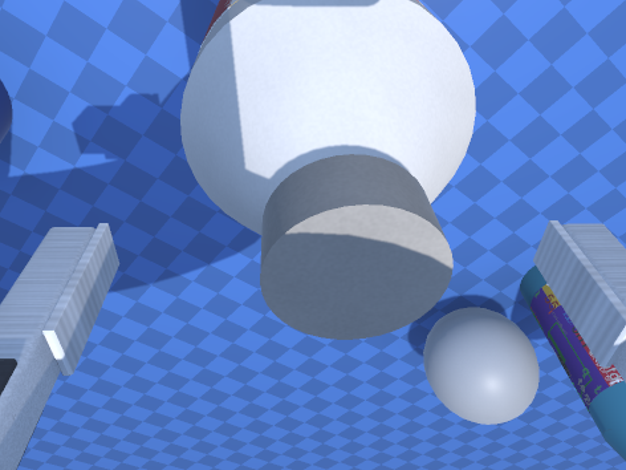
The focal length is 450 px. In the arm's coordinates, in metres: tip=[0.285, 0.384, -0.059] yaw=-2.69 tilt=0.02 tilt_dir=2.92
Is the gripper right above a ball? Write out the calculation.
Ball: at (480, 365)
Going straight down, the gripper lands at: (319, 165)
Gap right in the picture ≈ 0.101 m
Gap up in the picture ≈ -0.159 m
Picture right, in the arm's axes = (cos(yaw), sin(yaw)) = (cos(-2.69), sin(-2.69)) = (-0.900, -0.436)
Picture up, in the arm's axes = (-sin(yaw), cos(yaw)) = (0.436, -0.900)
Move = gap right × picture right + gap up × picture up = 0.101 × (-0.900, -0.436) + (-0.159) × (0.436, -0.900) = (-0.160, 0.099) m
Goal = tip + move = (0.285, 0.384) + (-0.160, 0.099) = (0.125, 0.483) m
Length of the move = √((-0.160)² + 0.099²) = 0.188 m
Lined up (within 0.02 m)? 0.188 ≥ 0.02, so no
